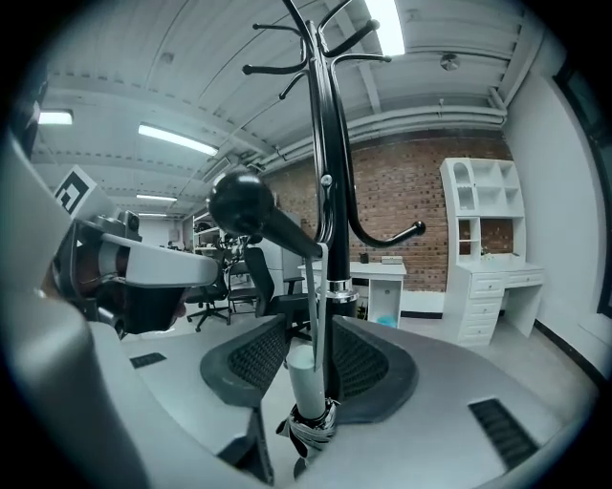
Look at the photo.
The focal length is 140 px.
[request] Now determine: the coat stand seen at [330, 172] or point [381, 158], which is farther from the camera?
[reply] Point [381, 158].
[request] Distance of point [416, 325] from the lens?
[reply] About 144 cm.
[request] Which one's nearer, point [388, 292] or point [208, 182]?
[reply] Point [388, 292].
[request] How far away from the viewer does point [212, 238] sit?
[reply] About 413 cm.
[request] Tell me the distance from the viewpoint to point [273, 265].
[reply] About 200 cm.
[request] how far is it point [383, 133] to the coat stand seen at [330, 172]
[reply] About 230 cm.
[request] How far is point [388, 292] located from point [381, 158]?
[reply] About 184 cm.
